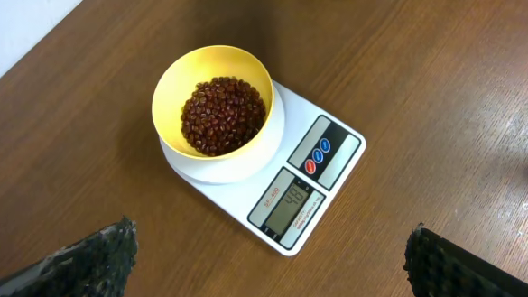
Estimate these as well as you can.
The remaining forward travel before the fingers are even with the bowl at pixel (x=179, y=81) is 23.4cm.
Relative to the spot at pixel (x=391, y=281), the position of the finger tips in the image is higher.
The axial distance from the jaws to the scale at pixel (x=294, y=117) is 23.8cm.
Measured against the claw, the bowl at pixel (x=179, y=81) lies left.
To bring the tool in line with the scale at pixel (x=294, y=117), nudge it right.
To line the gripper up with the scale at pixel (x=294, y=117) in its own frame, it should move 2.2cm to the right and 5.3cm down.
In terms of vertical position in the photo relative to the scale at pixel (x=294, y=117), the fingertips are further down.
